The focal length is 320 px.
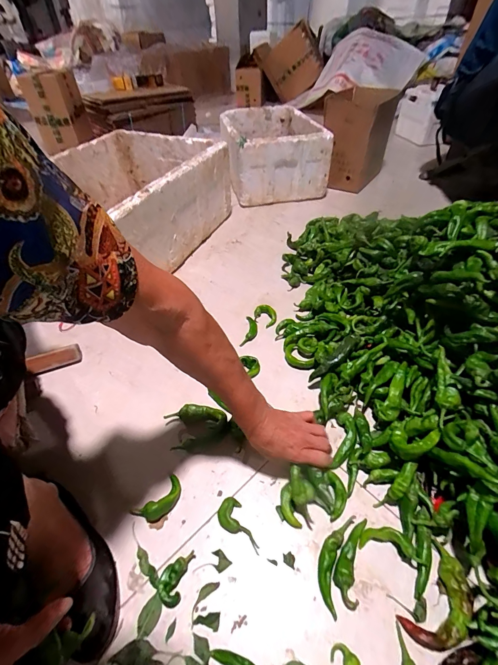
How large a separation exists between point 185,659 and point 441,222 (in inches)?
29.97

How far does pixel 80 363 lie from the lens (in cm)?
69.9

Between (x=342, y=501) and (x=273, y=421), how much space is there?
0.156 meters

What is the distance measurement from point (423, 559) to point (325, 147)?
118.1 cm

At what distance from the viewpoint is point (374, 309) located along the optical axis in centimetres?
70.7

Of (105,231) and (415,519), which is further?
(415,519)

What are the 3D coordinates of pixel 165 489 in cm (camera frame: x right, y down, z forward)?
(-13.6, 25.4, 51.7)

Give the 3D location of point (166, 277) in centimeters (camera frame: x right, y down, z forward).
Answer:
(-8.7, -5.8, 33.7)

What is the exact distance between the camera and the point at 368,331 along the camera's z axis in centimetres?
65.7

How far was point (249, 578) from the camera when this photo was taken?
1.406 ft

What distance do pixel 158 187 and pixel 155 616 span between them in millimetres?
804

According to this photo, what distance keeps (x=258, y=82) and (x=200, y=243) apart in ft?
5.868

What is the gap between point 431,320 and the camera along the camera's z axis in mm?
568

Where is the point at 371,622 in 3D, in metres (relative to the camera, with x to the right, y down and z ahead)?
(0.152, 0.358, 0.394)

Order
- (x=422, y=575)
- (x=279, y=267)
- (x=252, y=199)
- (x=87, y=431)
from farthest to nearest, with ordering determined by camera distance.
(x=252, y=199) > (x=279, y=267) > (x=87, y=431) > (x=422, y=575)

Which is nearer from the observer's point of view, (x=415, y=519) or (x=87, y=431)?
(x=415, y=519)

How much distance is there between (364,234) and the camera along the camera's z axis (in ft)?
2.483

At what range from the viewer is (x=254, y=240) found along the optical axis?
1.043 m

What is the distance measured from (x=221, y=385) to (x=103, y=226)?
234 millimetres

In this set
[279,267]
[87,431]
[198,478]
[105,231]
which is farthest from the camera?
[279,267]

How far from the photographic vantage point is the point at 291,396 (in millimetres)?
629

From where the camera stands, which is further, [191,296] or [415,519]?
[415,519]

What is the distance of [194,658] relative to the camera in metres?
0.376
